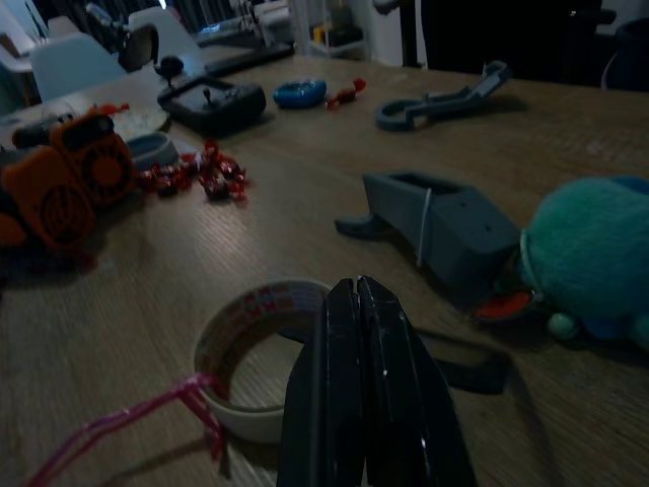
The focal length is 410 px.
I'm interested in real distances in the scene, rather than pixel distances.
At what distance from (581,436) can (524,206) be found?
166 mm

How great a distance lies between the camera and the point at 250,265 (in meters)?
0.293

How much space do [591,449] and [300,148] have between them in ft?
1.200

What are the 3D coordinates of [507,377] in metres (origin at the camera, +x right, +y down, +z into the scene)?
(0.084, 0.061, 0.187)

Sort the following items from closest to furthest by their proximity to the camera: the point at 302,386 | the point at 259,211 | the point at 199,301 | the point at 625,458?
1. the point at 302,386
2. the point at 625,458
3. the point at 199,301
4. the point at 259,211

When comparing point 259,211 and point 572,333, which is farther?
point 259,211

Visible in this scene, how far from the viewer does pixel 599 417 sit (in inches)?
6.48

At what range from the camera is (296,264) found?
0.930 ft

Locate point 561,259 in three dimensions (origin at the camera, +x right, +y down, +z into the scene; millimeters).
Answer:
(107, 6, 184)

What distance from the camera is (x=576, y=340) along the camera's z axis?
0.194 metres

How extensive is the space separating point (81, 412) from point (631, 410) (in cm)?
26.4

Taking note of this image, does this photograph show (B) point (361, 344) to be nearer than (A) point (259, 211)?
Yes

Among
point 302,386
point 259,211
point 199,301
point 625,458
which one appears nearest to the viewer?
point 302,386

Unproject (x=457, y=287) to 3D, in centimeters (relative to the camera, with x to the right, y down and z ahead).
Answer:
(7.2, 2.3, 22.2)

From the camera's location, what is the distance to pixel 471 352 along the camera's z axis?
0.662 feet

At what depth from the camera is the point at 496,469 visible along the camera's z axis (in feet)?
0.519

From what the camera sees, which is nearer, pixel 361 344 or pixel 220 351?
pixel 361 344

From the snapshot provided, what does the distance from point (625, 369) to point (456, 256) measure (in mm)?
88

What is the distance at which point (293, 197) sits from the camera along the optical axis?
35.9cm

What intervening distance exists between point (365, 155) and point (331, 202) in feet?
0.281

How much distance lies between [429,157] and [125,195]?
31.0cm

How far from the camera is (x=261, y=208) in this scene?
1.165ft

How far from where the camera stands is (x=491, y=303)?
0.703 feet
